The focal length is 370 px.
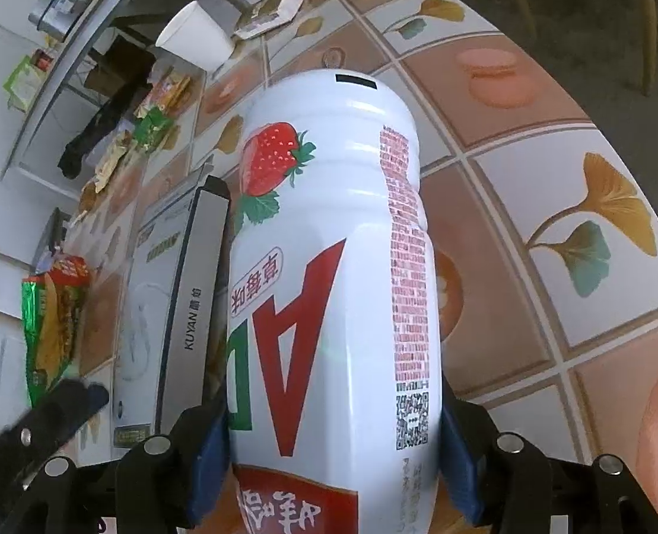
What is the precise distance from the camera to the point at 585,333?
3.81 inches

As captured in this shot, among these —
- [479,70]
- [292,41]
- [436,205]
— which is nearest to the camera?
[436,205]

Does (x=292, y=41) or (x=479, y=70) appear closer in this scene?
(x=479, y=70)

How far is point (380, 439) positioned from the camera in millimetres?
75

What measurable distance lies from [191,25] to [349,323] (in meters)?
0.427

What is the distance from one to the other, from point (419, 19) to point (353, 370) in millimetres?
251

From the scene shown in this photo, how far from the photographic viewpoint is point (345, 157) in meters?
0.097

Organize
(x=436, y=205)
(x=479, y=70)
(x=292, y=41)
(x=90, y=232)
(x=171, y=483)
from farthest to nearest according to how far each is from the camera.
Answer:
(x=90, y=232) → (x=292, y=41) → (x=479, y=70) → (x=436, y=205) → (x=171, y=483)

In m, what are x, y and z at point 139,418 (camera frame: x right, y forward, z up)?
(-0.099, 0.159, -0.078)

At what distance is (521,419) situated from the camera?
0.319 ft

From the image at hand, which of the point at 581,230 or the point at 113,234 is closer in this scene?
the point at 581,230

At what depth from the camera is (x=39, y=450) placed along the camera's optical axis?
0.106 m

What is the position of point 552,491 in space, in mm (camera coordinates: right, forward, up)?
(45, 52, -44)

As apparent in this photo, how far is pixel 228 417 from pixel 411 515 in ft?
0.181

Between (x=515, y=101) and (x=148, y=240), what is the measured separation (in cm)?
24.2

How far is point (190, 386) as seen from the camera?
0.545ft

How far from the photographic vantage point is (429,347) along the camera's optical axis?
89 millimetres

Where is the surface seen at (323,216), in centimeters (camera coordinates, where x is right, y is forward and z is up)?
(-0.1, 8.9, 1.2)

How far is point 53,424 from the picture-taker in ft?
0.382

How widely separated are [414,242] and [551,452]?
79 mm

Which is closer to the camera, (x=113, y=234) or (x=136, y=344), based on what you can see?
(x=136, y=344)

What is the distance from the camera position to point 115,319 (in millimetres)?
292

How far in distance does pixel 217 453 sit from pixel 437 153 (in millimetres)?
147
